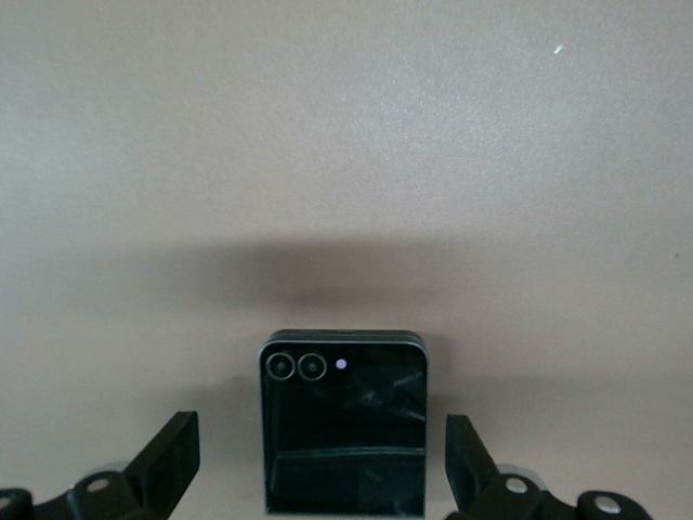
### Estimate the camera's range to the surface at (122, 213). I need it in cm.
18.3 centimeters

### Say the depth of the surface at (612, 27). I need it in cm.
16.1 centimeters

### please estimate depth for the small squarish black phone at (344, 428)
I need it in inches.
7.0 inches

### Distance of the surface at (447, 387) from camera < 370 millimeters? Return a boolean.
True

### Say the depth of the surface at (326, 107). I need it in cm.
17.1 centimeters

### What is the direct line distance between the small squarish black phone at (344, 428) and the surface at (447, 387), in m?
0.050 meters

